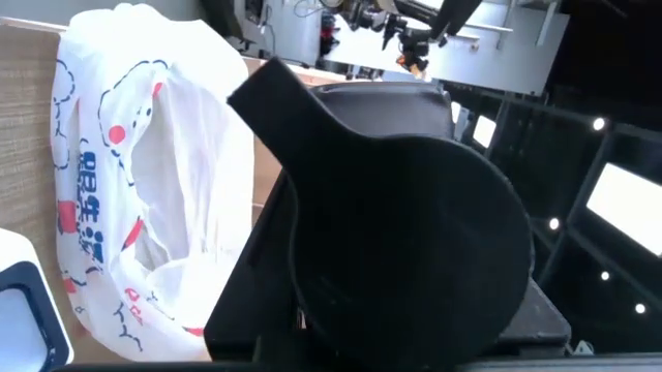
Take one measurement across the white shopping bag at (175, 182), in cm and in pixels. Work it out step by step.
Real size ≈ 20.4 cm
Edges: (56, 182), (252, 182)
Size in the image = 252 - 56 = 196 px
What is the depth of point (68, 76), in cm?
24.4
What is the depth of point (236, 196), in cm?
43.3
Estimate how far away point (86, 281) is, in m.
0.285
